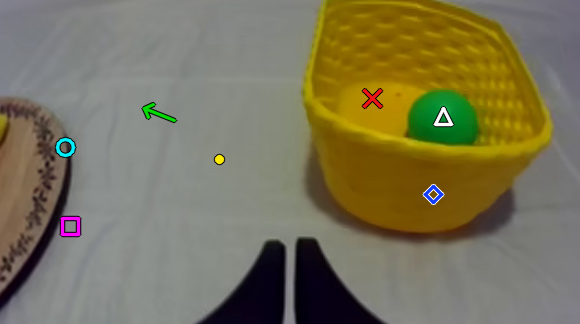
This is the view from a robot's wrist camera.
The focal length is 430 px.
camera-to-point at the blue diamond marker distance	26cm
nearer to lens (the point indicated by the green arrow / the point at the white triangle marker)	the point at the white triangle marker
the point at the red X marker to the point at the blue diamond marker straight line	17cm
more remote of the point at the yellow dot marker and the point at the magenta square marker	the point at the yellow dot marker
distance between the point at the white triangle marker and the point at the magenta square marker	32cm
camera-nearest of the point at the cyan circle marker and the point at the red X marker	the point at the cyan circle marker
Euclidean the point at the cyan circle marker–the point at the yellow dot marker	14cm
